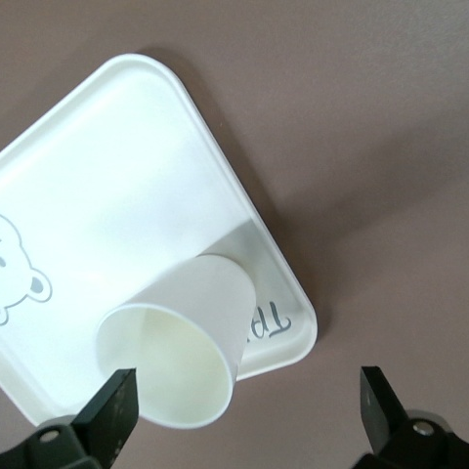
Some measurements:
| fingertip-to-cream bear tray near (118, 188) lateral offset | left: 9.2 cm |
| the cream bear tray depth along approach from the fingertips | 9.8 cm |
| fingertip plane to the cup | 6.6 cm |
